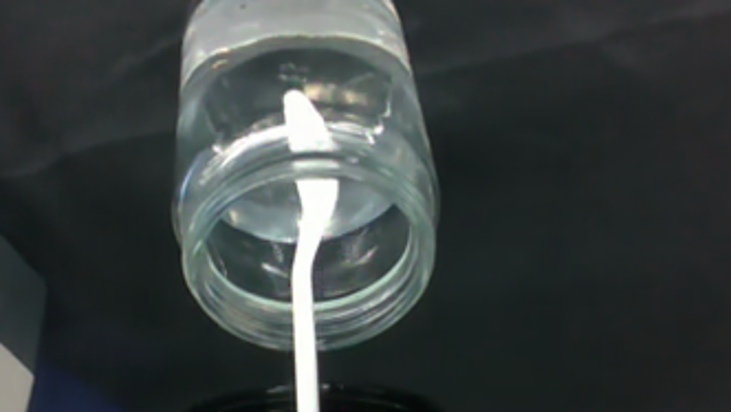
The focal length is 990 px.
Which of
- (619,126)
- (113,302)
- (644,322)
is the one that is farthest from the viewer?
(644,322)

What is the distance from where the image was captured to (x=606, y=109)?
33.1cm

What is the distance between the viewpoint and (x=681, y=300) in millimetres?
393

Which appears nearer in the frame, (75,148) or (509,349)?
(75,148)

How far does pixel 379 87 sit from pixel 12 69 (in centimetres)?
12.3

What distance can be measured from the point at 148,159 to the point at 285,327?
0.359 ft

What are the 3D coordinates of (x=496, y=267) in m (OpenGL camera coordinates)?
(0.049, -0.023, -0.372)

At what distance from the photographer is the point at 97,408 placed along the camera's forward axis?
401 mm

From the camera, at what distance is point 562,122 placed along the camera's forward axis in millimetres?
333

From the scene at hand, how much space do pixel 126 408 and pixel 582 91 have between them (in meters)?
0.220

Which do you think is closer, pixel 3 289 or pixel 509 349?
pixel 3 289

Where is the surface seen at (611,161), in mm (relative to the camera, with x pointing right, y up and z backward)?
(84, 15, -346)

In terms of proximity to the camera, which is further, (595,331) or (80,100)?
(595,331)

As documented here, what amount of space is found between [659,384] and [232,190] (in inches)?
10.40

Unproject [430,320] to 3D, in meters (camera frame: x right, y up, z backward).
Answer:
(0.025, -0.045, -0.387)

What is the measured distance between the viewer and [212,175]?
0.231 meters

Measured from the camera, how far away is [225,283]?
23.5 centimetres

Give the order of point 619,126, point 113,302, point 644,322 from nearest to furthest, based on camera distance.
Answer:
point 619,126 → point 113,302 → point 644,322

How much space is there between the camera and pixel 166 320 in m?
0.372

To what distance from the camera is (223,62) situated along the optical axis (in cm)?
25.1

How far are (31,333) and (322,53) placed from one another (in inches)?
6.13

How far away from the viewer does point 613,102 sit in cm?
32.9

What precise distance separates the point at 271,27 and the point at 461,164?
10.7cm
